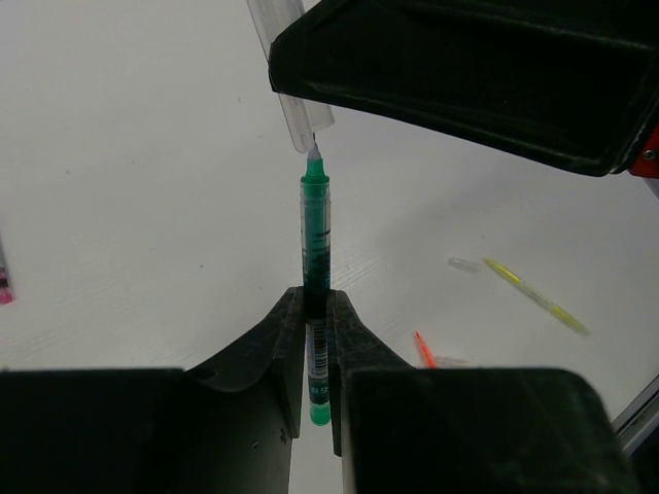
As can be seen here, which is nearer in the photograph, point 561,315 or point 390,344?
point 390,344

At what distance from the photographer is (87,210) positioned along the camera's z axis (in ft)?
1.19

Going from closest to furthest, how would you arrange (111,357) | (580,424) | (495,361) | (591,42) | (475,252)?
(580,424), (591,42), (111,357), (495,361), (475,252)

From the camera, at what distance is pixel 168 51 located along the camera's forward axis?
433 mm

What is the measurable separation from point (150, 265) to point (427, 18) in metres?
0.34

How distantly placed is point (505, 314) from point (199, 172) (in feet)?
1.16

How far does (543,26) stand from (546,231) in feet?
1.50

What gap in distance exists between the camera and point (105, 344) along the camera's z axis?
0.33 m

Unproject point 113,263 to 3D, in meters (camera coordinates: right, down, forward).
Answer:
(-0.193, 0.010, 0.354)

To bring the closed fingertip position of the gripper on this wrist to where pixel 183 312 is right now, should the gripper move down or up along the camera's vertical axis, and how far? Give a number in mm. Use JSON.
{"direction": "down", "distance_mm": 37}

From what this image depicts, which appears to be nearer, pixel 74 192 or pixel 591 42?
pixel 591 42

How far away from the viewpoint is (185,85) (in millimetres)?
425

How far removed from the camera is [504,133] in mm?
91

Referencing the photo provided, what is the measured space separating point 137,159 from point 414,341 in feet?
1.06

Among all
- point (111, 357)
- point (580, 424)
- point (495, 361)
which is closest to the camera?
point (580, 424)

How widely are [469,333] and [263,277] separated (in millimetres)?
219

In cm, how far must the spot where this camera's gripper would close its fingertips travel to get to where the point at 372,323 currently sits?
25.5

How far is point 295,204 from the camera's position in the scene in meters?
0.41

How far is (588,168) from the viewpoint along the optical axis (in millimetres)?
86

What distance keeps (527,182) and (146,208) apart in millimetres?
438

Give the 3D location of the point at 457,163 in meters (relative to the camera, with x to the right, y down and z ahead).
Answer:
(0.150, -0.107, 0.482)

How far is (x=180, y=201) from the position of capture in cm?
38.6

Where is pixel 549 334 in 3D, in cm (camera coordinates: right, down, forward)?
(23.9, 9.0, 44.0)

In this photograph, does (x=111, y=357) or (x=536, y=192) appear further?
(x=536, y=192)

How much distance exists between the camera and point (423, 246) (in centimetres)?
43.6

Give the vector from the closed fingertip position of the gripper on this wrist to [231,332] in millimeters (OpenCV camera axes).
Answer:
(-85, 56, 211)

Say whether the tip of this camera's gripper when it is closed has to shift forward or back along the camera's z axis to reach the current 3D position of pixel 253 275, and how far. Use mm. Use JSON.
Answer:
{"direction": "forward", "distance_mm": 232}
